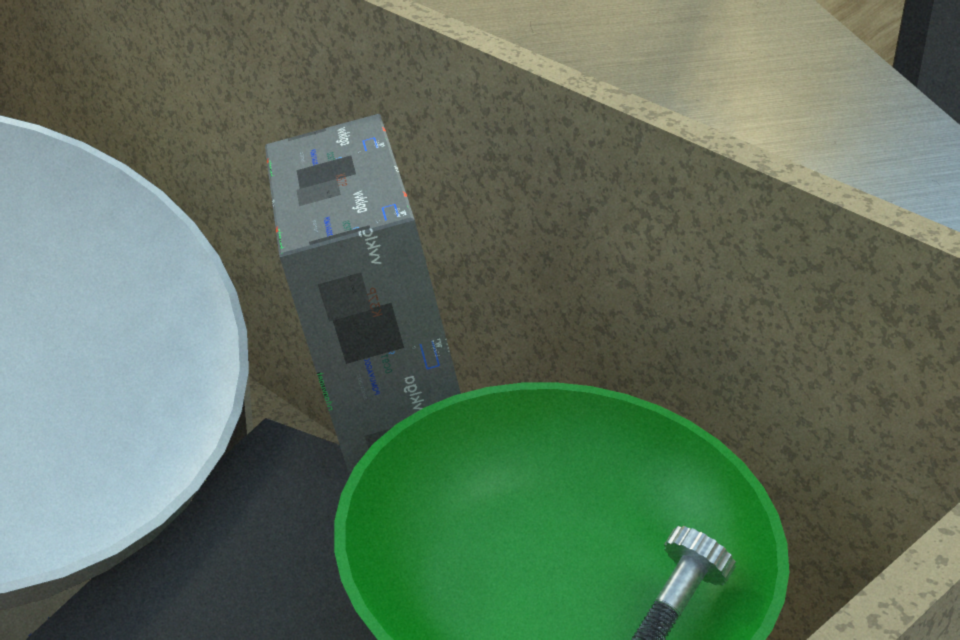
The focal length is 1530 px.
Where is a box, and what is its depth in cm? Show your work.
Pixel: (358, 280)
Edges: (298, 313), (427, 271)
Span in pixels = √((427 − 298)² + (313 − 271)²) = 136 px
Actual span ≈ 3.9 cm
Depth = focal length × actual span ÷ span in pixels = 1530 × 3.9 ÷ 136 = 43.9 cm
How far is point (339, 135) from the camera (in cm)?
50.2
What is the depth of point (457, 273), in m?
0.58
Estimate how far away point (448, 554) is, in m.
0.43
